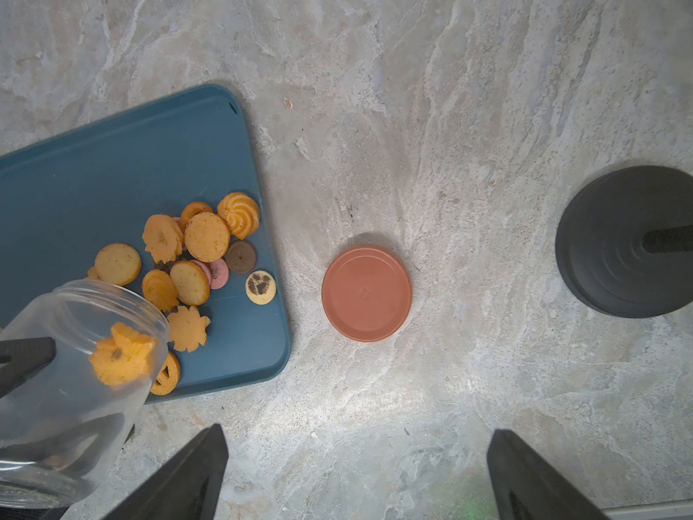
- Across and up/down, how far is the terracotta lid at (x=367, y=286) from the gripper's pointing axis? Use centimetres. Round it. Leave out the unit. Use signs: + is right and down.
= 1, 4
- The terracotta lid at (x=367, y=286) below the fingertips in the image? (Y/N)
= N.
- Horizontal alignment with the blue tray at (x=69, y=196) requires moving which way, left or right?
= left
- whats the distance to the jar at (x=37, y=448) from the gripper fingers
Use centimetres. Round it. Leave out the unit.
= 17
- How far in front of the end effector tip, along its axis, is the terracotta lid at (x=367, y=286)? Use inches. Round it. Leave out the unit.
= 7
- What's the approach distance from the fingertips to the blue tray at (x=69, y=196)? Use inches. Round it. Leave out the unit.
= 10
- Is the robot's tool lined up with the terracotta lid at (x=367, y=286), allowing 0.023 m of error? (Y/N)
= N.
